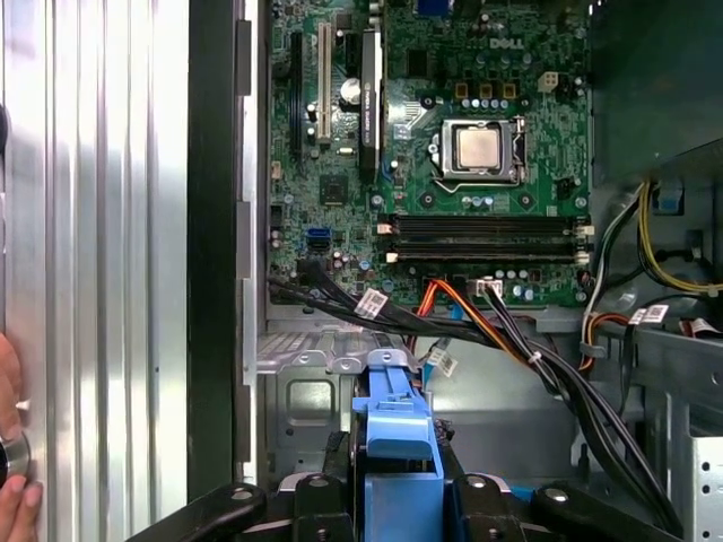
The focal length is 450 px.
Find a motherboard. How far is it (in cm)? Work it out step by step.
Position in the image: (430, 158)
Opposite edges: (270, 153), (588, 153)
Span in pixels = 588 - 270 = 318 px
True span ≈ 24.3 cm
Distance = focal length · true span / span in pixels = 450 · 24.3 / 318 = 34.4 cm
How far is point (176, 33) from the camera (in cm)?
35.4
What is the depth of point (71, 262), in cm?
34.9
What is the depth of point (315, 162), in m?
0.336
